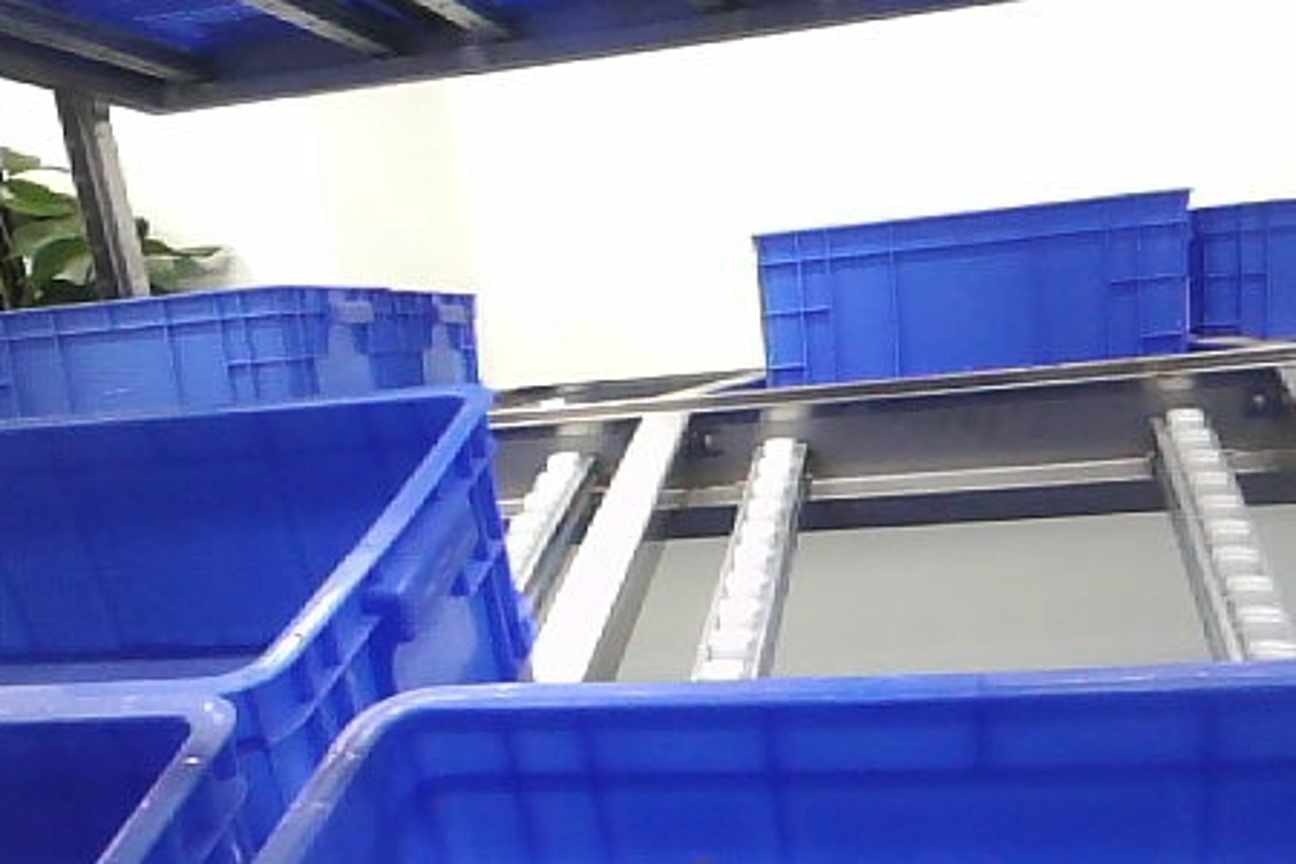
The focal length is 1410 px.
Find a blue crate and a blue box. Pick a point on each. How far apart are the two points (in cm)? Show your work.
Blue crate: at (1041, 283), depth ≈ 135.3 cm
Blue box: at (243, 347), depth ≈ 154.7 cm
Gap across the image ≈ 82.3 cm
Depth gap = 154.7 − 135.3 = 19.4 cm
Distance = √(gap across the image² + depth gap²) = √(82.3² + 19.4²) = 84.6 cm
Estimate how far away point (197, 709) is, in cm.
50.1
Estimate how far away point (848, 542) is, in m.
1.052
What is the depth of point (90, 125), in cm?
204.0
